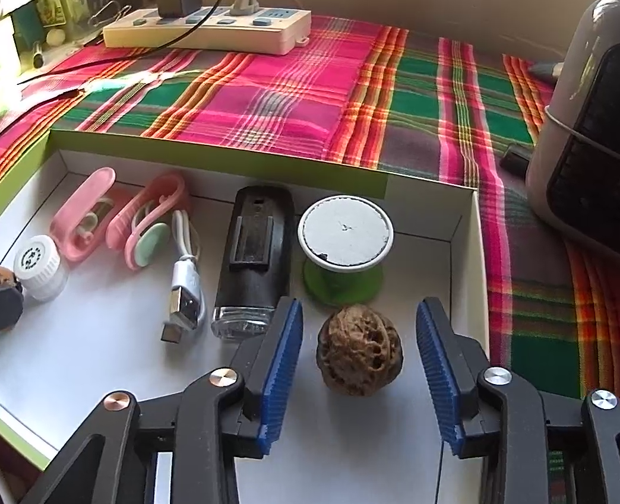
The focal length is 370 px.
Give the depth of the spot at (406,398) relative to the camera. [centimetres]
From the viewpoint of this photo, the spot at (406,398) is 12.2 cm away.

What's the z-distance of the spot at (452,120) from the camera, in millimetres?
The spot at (452,120) is at a depth of 235 mm.

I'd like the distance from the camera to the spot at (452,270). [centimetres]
The range from the camera to the spot at (452,270) is 15.3 cm.

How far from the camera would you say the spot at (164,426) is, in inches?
The spot at (164,426) appears at a camera distance of 2.7 in.

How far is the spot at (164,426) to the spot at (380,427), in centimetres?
The 3D distance between the spot at (164,426) and the spot at (380,427) comes to 7.7 cm.

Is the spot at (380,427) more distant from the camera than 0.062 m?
Yes.

